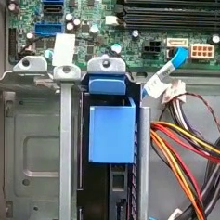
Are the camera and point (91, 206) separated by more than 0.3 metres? No.
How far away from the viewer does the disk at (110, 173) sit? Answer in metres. 0.173
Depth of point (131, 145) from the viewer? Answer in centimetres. 16.9
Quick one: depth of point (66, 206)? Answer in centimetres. 17.1
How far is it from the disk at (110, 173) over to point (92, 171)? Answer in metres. 0.008
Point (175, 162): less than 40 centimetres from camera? Yes.
